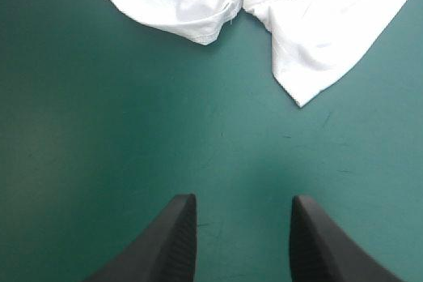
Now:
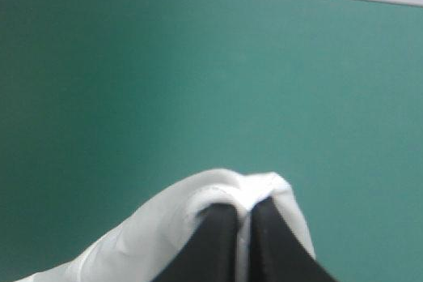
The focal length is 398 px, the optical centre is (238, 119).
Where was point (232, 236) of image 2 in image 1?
on the gripper
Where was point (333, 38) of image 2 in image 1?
out of view
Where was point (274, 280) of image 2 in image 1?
on the gripper
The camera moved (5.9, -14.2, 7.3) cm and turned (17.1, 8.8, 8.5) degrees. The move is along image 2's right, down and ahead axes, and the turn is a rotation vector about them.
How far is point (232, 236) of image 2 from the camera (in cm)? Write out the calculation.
In image 1: it moves with the camera, so can't triangulate
Estimated depth ≈ 9.4 cm
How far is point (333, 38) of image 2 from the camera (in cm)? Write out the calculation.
In image 1: out of view, so can't triangulate
Estimated depth ≈ 37.5 cm
